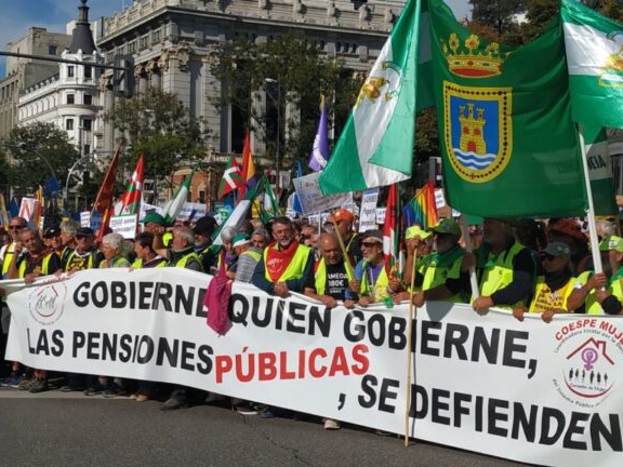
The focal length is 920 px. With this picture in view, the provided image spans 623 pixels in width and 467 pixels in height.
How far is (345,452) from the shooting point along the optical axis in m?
6.93

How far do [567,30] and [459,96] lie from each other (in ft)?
3.19

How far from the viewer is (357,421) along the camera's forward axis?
7.44m

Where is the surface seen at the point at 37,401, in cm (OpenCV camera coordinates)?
(-261, 160, 883)

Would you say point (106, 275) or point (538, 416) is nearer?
point (538, 416)

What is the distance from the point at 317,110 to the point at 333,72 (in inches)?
74.2

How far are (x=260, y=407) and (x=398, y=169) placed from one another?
2.75m

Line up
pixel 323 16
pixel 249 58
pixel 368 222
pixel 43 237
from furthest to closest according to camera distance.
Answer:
pixel 323 16, pixel 249 58, pixel 368 222, pixel 43 237

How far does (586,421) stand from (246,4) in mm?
67764

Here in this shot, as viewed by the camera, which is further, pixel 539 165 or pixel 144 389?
pixel 144 389

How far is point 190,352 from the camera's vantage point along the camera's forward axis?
28.0ft

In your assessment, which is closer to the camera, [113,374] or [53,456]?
[53,456]

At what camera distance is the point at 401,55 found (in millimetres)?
7074

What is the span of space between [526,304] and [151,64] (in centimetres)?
6651

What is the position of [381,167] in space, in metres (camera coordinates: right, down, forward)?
(0.53, -0.51, 7.04)

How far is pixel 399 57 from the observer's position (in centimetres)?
707

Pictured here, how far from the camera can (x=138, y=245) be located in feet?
30.2

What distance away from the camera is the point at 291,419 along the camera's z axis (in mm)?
8071

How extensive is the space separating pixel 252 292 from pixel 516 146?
2.77 metres

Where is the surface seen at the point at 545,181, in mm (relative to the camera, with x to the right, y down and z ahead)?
(1714, -384, 6760)

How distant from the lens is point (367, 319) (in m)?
7.47

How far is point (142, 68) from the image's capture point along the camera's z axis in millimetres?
71953

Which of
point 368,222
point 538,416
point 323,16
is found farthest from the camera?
point 323,16
